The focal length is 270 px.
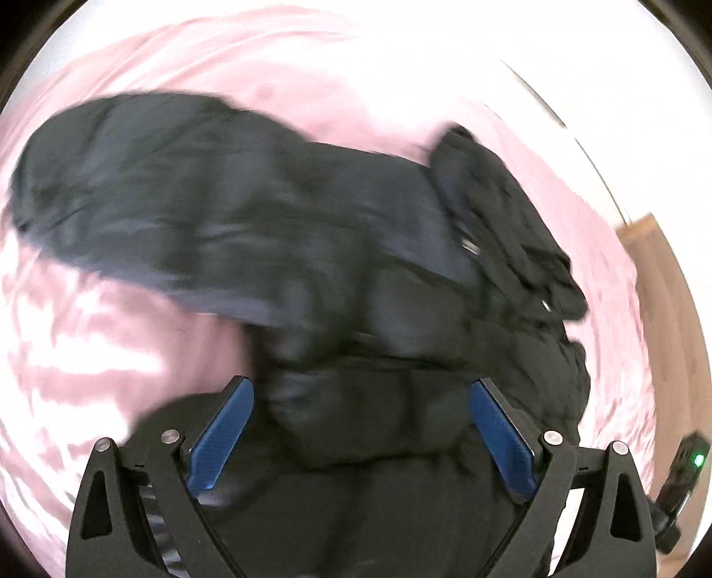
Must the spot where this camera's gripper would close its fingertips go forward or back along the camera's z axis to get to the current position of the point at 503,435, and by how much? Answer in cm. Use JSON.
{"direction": "back", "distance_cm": 5.2}

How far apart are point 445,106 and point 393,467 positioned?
0.78 meters

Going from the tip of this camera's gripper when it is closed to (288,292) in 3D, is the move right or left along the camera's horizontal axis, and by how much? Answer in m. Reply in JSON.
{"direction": "left", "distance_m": 0.047}

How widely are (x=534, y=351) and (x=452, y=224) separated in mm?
178

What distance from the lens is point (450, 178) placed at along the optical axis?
277 mm

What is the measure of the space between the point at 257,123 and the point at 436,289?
0.740ft

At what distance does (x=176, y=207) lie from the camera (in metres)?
0.14

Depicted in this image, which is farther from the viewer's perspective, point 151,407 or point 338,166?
point 338,166

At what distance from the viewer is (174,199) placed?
14.5 cm

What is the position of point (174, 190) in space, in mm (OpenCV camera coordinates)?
(-129, -77, 145)

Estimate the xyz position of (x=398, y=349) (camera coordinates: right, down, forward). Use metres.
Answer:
(0.030, 0.039, 0.222)

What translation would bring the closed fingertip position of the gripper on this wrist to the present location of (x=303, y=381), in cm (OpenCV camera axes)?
(-3.5, 1.3, 2.9)

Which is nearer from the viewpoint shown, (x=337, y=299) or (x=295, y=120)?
(x=337, y=299)

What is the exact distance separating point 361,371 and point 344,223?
0.384 ft

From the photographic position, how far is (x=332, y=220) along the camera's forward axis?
0.694 feet

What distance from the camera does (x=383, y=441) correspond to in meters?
0.18

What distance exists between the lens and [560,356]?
0.947ft

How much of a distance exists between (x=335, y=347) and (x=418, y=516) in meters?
0.14

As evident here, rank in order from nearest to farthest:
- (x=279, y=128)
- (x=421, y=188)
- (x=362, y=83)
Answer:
1. (x=279, y=128)
2. (x=421, y=188)
3. (x=362, y=83)

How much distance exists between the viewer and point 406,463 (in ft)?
0.56

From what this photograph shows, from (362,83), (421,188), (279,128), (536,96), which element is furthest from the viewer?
(536,96)

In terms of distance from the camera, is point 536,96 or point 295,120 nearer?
point 295,120

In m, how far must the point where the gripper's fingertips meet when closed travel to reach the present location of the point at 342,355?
0.06

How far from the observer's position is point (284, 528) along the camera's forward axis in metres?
0.11

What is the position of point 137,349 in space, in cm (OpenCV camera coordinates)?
(-15.0, 3.2, 13.7)

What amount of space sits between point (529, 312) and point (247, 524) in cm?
39.1

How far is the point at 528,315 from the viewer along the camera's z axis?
0.33 m
